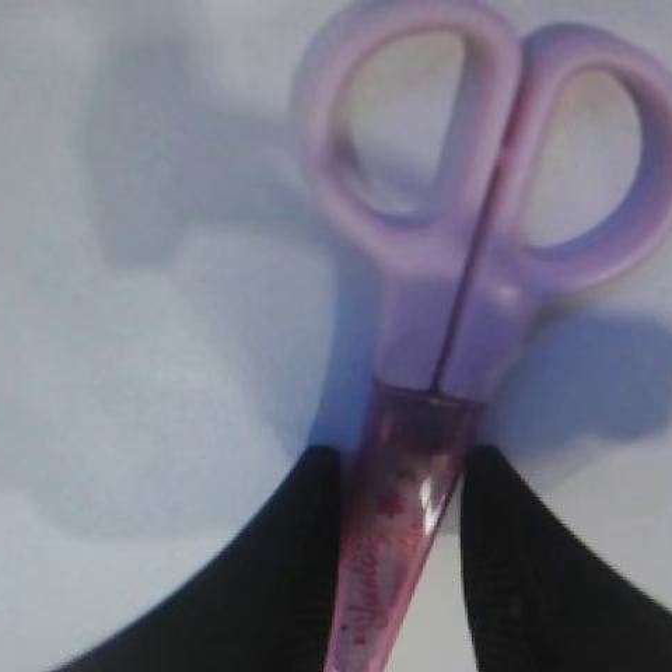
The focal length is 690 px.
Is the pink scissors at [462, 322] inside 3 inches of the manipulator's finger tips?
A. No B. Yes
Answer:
B.
